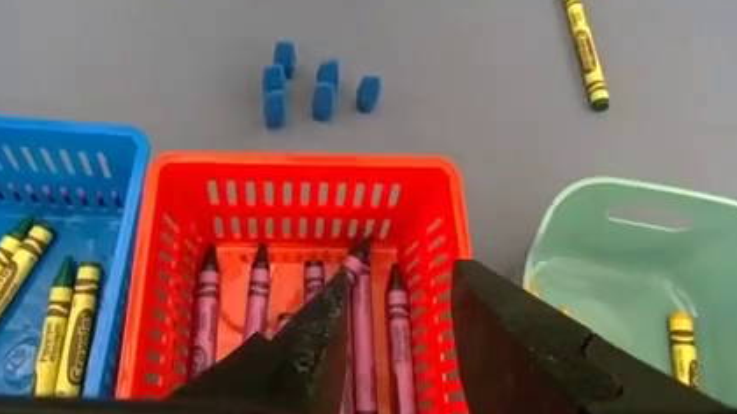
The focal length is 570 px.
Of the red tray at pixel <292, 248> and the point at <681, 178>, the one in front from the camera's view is the red tray at pixel <292, 248>.
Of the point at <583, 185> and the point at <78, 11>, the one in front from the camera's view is the point at <583, 185>.
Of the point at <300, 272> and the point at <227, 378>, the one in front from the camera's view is the point at <227, 378>.
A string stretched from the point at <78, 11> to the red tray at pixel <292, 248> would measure 17.5 centimetres.
